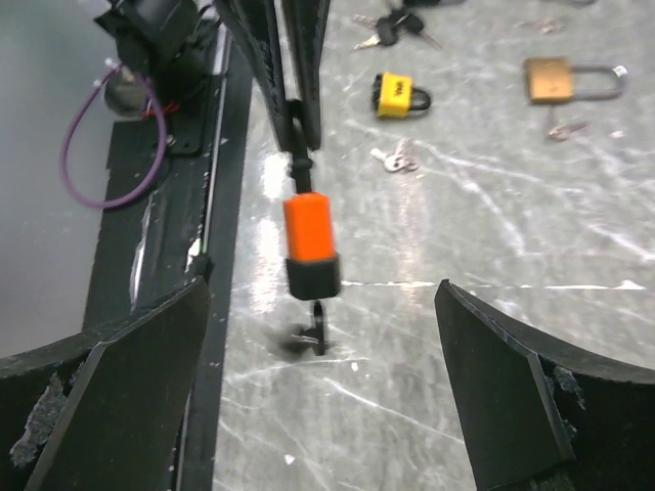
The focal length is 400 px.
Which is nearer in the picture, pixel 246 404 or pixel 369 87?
pixel 246 404

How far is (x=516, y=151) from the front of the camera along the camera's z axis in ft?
1.507

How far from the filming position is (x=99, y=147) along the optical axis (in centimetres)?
48.6

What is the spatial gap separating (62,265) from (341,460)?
0.366 m

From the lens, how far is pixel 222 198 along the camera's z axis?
0.468m

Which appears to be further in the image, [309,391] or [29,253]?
[29,253]

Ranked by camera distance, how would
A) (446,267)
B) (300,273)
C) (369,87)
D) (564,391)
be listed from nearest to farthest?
(564,391), (300,273), (446,267), (369,87)

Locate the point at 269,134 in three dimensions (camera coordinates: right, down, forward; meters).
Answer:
(-0.078, -0.131, 0.483)

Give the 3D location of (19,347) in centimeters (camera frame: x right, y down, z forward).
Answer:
(-33.5, 11.1, 42.3)

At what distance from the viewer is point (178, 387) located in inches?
4.82

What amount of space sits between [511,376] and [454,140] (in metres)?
0.422

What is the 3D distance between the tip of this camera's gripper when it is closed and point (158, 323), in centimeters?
5.9

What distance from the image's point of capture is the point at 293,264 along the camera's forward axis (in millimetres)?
157

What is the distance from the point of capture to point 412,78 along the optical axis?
494mm

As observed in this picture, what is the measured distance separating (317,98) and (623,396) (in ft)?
0.440

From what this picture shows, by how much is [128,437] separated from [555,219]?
45.2 centimetres

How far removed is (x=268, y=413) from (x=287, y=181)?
24.9 cm

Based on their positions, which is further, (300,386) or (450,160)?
(450,160)

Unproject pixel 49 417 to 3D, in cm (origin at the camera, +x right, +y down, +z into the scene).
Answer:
(-4.9, 3.0, 6.8)

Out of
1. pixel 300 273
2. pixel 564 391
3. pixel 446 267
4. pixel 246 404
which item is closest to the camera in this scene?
pixel 564 391

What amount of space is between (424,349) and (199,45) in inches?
18.17

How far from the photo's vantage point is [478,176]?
1.488 ft

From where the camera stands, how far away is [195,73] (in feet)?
1.577

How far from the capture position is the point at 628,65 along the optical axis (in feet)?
1.585

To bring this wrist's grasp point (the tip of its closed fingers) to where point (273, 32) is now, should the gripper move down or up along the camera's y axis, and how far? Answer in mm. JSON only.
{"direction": "up", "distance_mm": 92}

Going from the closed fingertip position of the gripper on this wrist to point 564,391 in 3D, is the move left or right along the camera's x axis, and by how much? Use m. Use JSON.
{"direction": "right", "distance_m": 0.043}

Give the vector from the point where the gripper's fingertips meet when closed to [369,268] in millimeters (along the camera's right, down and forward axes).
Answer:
(43, 8, 282)
